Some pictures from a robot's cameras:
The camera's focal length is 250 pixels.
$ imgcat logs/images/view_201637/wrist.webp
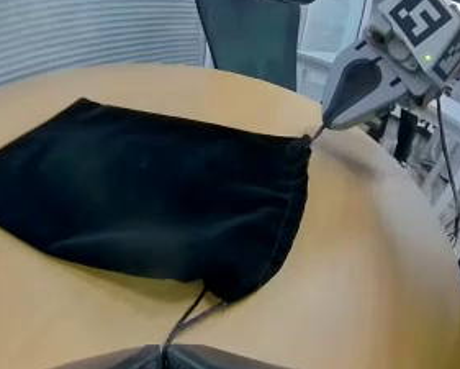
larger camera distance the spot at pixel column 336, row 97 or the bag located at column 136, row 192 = spot at pixel column 336, row 97
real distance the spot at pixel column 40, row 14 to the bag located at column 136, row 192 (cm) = 76
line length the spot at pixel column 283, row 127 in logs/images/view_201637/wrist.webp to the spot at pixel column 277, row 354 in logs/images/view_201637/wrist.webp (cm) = 33
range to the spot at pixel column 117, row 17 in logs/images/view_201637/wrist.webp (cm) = 74
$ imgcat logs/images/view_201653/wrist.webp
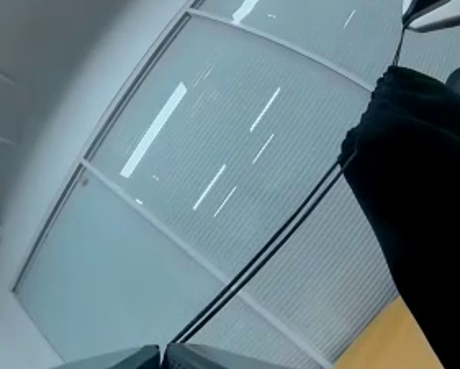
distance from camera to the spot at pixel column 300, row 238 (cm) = 107
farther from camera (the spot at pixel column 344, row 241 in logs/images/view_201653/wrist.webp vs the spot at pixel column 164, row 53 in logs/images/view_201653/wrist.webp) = spot at pixel column 164, row 53 in logs/images/view_201653/wrist.webp
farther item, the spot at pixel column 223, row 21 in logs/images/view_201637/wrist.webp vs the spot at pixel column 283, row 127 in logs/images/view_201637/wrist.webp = spot at pixel column 223, row 21 in logs/images/view_201637/wrist.webp
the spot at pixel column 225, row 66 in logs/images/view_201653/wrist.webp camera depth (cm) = 126
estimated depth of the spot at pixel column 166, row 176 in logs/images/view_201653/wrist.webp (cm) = 118
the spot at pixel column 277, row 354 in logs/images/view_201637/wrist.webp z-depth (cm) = 12
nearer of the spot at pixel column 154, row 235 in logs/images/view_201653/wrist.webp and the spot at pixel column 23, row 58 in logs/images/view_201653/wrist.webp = spot at pixel column 154, row 235 in logs/images/view_201653/wrist.webp
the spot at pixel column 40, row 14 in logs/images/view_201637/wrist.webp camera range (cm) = 53
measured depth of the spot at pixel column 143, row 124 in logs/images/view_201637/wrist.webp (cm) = 31
